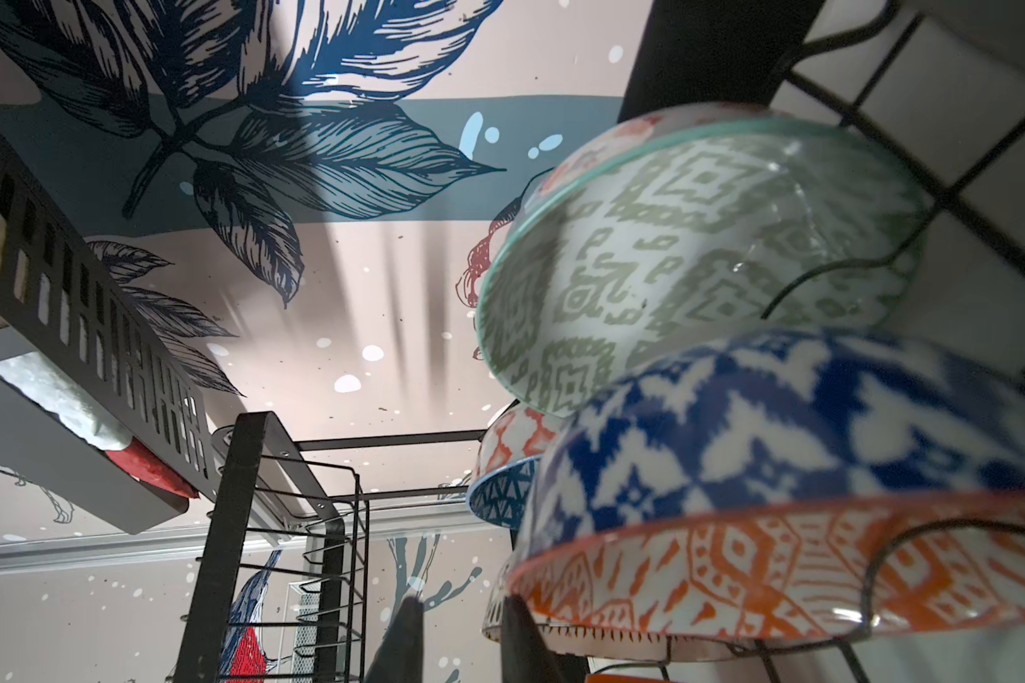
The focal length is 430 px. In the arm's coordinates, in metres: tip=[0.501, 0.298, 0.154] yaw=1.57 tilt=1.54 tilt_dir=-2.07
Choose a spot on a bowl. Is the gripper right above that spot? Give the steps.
Bowl: at (713, 198)
Where the gripper would land: (968, 600)
Error right in the picture: about -0.043 m
Error up in the picture: about 0.108 m
Picture right, in the arm's axes = (cos(yaw), sin(yaw)) = (cos(1.57), sin(1.57)) = (0.001, 1.000)
Picture up, in the arm's axes = (-sin(yaw), cos(yaw)) = (-1.000, 0.001)
Move = error right * picture right + error up * picture up = -0.043 * (0.001, 1.000) + 0.108 * (-1.000, 0.001) = (-0.108, -0.043) m
Target = tip + move = (0.501, 0.298) + (-0.108, -0.043) = (0.393, 0.255) m
Length of the move = sqrt((-0.108)^2 + (-0.043)^2) = 0.116 m
Lined up (within 0.02 m)? 0.116 >= 0.02, so no
